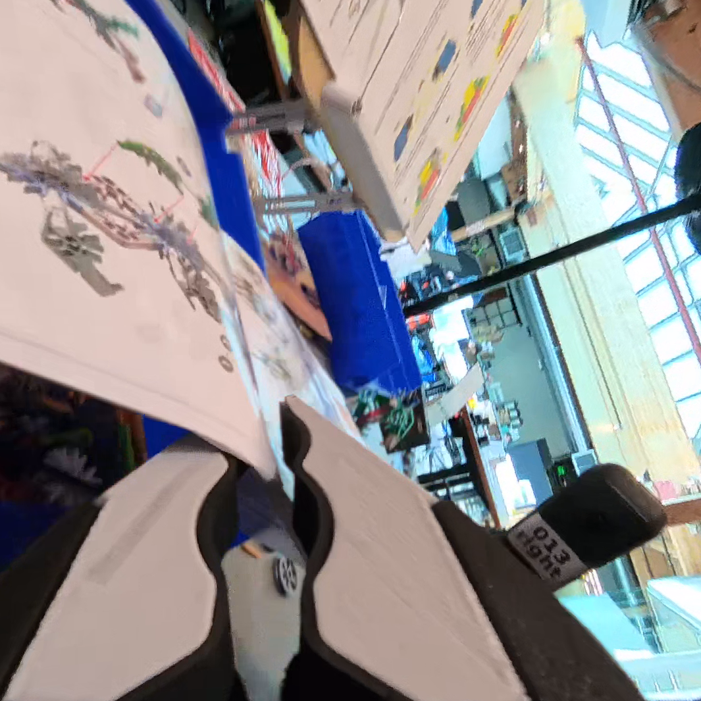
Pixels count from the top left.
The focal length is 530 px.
### what is distance of pixel (401, 436) to the camera
Approximately 210.0 centimeters.

### Can you tell how far pixel (518, 648) is from the camera?
Approximately 6.7 centimeters.

### Any idea how far pixel (132, 250) is from pixel (401, 436)?
Approximately 202.8 centimeters.

### distance pixel (11, 145) and pixel (161, 596)
Approximately 10.0 centimeters.

### Say whether pixel (11, 145) is located less than 17 centimeters from the camera that shot this. Reply YES or NO.
YES.

